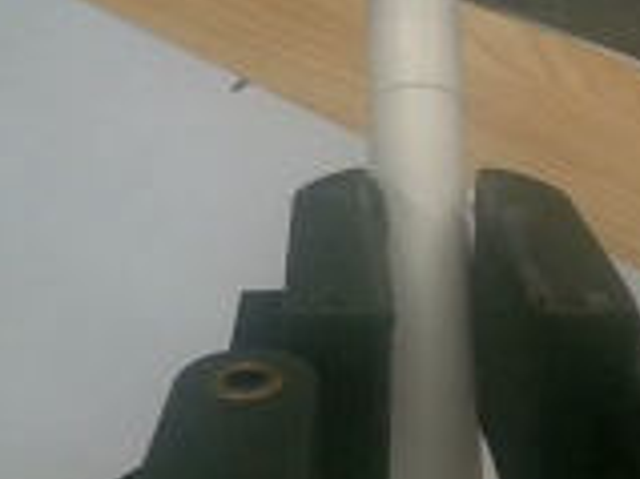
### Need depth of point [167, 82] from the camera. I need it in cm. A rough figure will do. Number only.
34

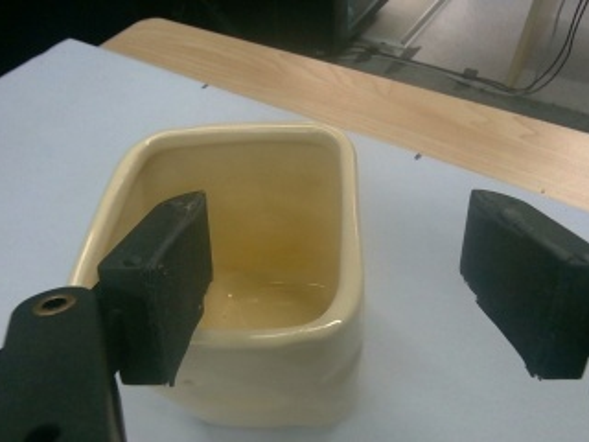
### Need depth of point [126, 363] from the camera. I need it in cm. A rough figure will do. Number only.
7

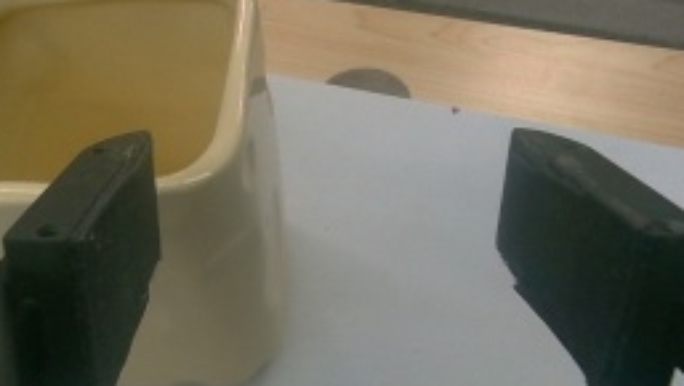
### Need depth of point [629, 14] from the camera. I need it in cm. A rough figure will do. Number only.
147

